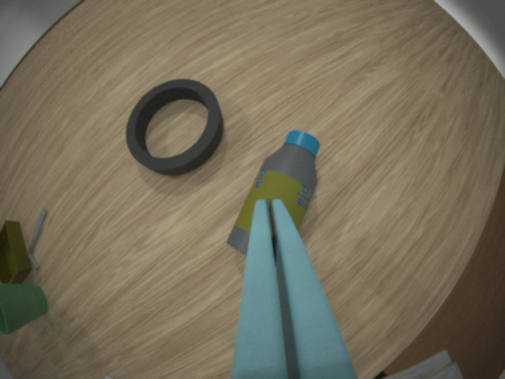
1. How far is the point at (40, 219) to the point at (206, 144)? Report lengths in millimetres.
261 mm.
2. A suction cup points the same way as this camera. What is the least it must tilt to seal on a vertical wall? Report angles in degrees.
81°.
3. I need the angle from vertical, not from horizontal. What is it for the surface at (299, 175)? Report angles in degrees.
76°.
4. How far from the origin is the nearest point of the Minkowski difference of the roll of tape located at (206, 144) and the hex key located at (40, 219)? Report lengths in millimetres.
172 mm.
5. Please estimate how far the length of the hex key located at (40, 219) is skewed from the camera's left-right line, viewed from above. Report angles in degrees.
55°.
